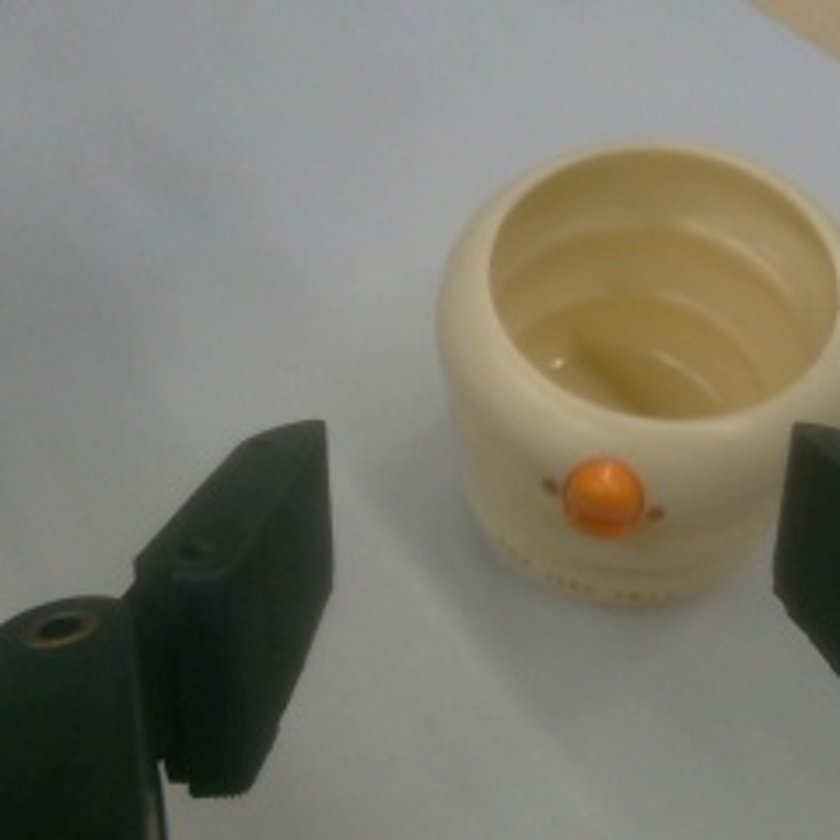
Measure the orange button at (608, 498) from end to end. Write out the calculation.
Physical size ≈ 1.6 cm
Edges: (565, 498), (642, 498)
Size in pixels = 642 - 565 = 77 px
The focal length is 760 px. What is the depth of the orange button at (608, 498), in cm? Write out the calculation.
Depth = focal length × physical size / size in pixels = 760 × 1.6 / 77 = 15.8 cm
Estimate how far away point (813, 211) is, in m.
0.186
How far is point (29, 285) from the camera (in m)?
0.308
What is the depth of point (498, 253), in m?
0.189
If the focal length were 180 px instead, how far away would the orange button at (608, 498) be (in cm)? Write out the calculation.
Depth = focal length × physical size / size in pixels = 180 × 1.6 / 77 = 3.7 cm
